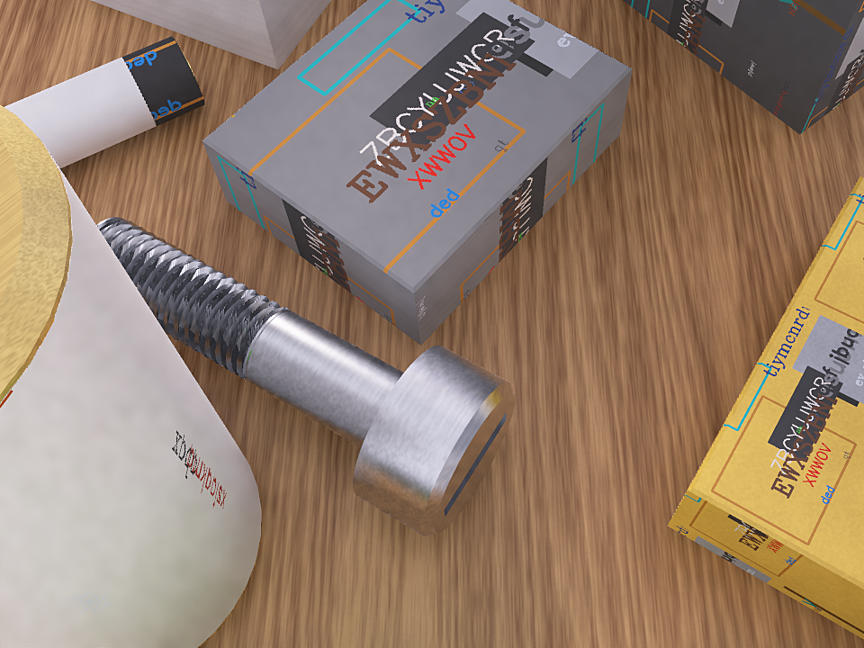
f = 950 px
the bolt at x=335, y=382 / the point at x=328, y=184 distance:
5 centimeters
the point at x=362, y=591 → the box at x=419, y=147 length:
11 centimeters
depth reading for the point at x=111, y=486:
14 centimeters
estimated depth of the bolt at x=335, y=382:
21 centimeters
the box at x=419, y=147 z-depth:
24 centimeters
